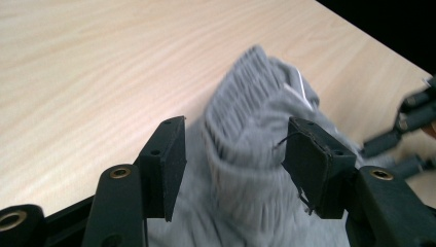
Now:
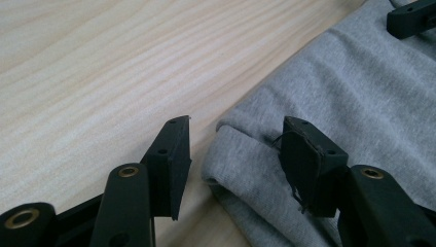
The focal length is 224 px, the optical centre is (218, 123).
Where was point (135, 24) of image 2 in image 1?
[83, 99]
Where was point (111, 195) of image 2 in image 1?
on the gripper
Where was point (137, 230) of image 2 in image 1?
on the gripper
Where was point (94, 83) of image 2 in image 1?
[48, 149]
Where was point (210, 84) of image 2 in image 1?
[137, 142]
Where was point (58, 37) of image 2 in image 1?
[23, 116]
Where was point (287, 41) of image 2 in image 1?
[204, 101]
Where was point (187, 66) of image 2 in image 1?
[121, 129]
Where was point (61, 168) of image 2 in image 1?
hidden
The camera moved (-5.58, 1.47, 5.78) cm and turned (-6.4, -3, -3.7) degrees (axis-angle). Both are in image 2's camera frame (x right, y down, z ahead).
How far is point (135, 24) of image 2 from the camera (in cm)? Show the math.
In image 1: (83, 99)
Lens distortion: small
Corrected for the turn = (83, 99) rotated by (6.4, 3, 3.7) degrees = (99, 66)
Disparity in y = 66 - 24 = 42 px
Pixels from centre = 66 - 123 = -57 px
Depth = (focal length * move down - pixels from centre * move ahead) / disparity = (224 * 1.47 - (-57) * 5.78) / 42 = (329.28 - (-329.46)) / 42 = 658.74 / 42 = 15.7 cm
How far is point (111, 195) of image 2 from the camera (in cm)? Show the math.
In image 1: it moves with the camera, so can't triangulate
Estimated depth ≈ 5.9 cm
